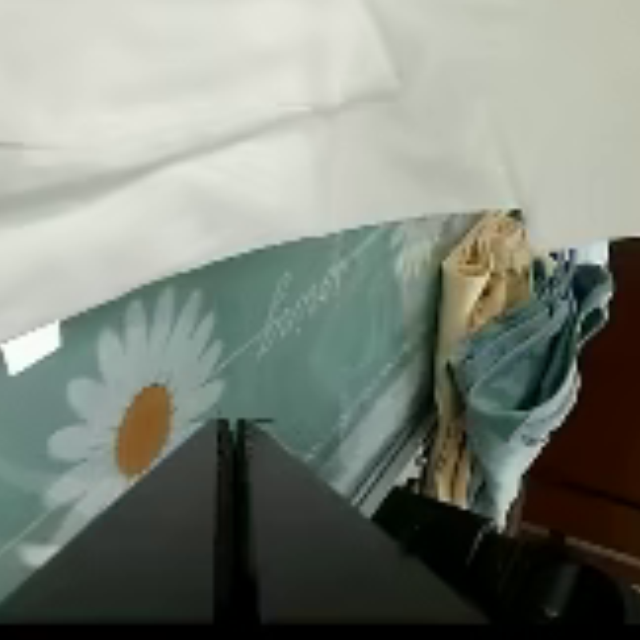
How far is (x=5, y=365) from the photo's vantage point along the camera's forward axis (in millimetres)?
300

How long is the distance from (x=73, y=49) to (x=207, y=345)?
155 millimetres

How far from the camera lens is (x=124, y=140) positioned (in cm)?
32.3

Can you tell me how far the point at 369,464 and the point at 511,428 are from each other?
121 millimetres

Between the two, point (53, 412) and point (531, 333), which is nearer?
point (53, 412)

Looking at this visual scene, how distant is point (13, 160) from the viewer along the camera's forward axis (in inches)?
11.09

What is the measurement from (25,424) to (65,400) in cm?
2.0

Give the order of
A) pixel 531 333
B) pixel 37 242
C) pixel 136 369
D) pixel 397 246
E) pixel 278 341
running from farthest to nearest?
pixel 531 333
pixel 397 246
pixel 278 341
pixel 136 369
pixel 37 242

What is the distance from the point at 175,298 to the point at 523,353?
0.41m

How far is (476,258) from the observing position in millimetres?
715

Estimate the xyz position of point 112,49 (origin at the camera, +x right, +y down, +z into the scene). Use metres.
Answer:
(-0.070, -0.091, 0.314)

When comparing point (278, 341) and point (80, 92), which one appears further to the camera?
point (278, 341)

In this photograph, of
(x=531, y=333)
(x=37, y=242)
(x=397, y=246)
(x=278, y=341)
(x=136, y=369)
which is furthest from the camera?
(x=531, y=333)

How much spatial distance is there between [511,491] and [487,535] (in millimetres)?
183

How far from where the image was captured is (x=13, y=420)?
1.013 feet

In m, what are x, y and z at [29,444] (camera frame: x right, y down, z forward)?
(-0.099, 0.043, 0.318)

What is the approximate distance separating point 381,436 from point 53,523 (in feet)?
1.13

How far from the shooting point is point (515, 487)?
0.81 meters

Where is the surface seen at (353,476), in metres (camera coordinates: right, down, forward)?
(0.022, 0.101, 0.621)

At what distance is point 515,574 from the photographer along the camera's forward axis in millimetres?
582

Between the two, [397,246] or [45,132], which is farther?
[397,246]

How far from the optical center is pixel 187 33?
34.5 cm

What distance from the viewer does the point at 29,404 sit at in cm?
31.4
